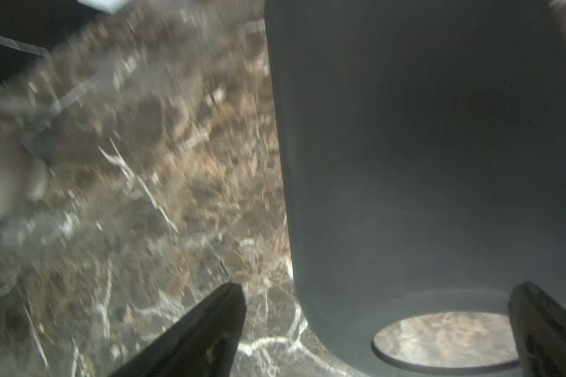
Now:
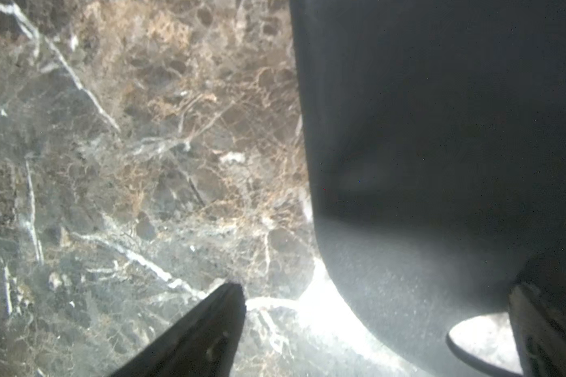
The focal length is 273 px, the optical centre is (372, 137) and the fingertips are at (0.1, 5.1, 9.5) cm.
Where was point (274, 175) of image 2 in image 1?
[271, 250]
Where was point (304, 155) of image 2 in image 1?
[288, 235]
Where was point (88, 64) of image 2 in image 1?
[163, 191]
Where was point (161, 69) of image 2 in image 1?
[207, 191]
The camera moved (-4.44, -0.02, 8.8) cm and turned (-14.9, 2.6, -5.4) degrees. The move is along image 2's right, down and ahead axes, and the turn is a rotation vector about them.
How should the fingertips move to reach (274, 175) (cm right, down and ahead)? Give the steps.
Match in image 1: (271, 250)
Lens distortion: small
With the camera's turn undone = (271, 250) rotated by (14.9, -2.6, 5.4) degrees = (257, 165)
Parallax in x = 257 - 274 = -17 px
Pixels from centre = 257 - 372 = -115 px
Depth = (focal length * move right - pixels from centre * move ahead) / parallax = (273 * (-4.44) - (-115) * 8.8) / (-17) = (-1212.12 - (-1012)) / (-17) = -200.12 / (-17) = 11.8 cm
Right of the camera = (x - centre x) * depth / focal length = (274 - 372) * 11.8 / 273 = -4.2 cm
Down from the camera = (y - centre y) * depth / focal length = (175 - 137) * 11.8 / 273 = 1.6 cm
Offset = (right, down, depth) - fingertips = (-4.2, 1.6, 11.8) - (0.1, 5.1, 9.5) = (-4.3, -3.5, 2.3) cm
Is that point where the fingertips would close? no
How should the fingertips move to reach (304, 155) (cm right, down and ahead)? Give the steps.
Match in image 1: (288, 235)
Lens distortion: small
With the camera's turn undone = (288, 235) rotated by (14.9, -2.6, 5.4) degrees = (274, 153)
Parallax in x = 274 - 304 = -30 px
Pixels from centre = 274 - 372 = -98 px
Depth = (focal length * move right - pixels from centre * move ahead) / parallax = (273 * (-4.44) - (-98) * 8.8) / (-30) = (-1212.12 - (-862.4)) / (-30) = -349.72 / (-30) = 11.7 cm
Right of the camera = (x - centre x) * depth / focal length = (304 - 372) * 11.7 / 273 = -2.9 cm
Down from the camera = (y - centre y) * depth / focal length = (155 - 137) * 11.7 / 273 = 0.8 cm
Offset = (right, down, depth) - fingertips = (-2.9, 0.8, 11.7) - (0.1, 5.1, 9.5) = (-3.0, -4.3, 2.2) cm
Is that point where the fingertips would close? no
